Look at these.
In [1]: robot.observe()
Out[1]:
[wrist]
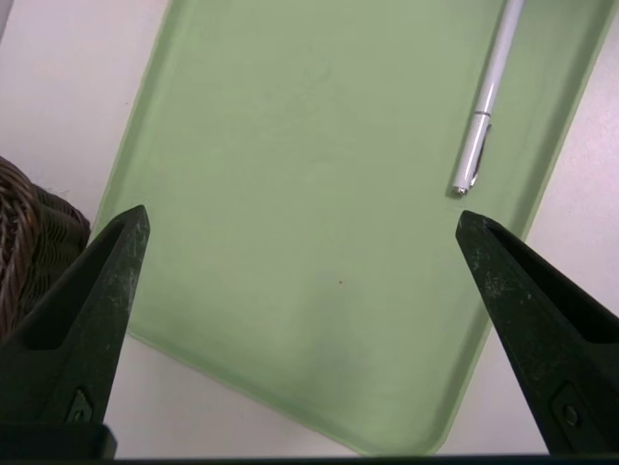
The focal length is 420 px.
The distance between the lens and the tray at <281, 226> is 27.2cm.
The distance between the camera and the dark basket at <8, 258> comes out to 20.4cm.
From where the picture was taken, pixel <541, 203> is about 24.2cm away.
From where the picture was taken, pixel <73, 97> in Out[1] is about 31.9cm away.
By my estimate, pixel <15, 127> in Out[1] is 33.1cm from the camera.
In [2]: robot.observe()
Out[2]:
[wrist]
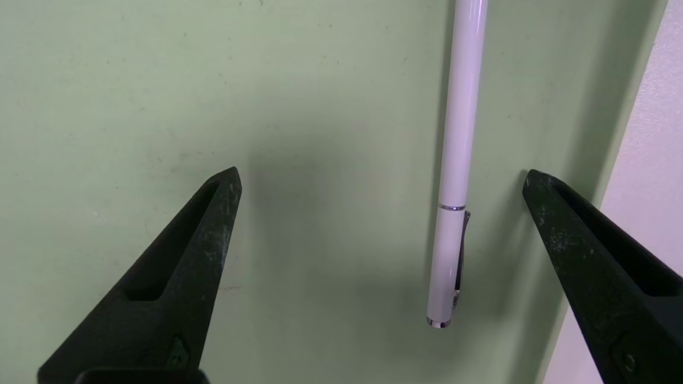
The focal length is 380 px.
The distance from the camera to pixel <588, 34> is 9.5cm.
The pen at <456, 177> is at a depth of 10.8cm.
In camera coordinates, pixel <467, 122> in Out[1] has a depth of 25.1cm.
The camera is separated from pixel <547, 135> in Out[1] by 24.2cm.
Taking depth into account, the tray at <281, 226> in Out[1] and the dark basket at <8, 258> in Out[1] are 15.6cm apart.
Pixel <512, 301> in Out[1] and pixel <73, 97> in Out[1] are 34.7cm apart.
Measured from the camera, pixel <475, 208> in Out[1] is 24.8cm away.
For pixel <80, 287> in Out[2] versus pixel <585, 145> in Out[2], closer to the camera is pixel <585, 145> in Out[2].
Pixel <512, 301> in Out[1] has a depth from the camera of 9.7cm.
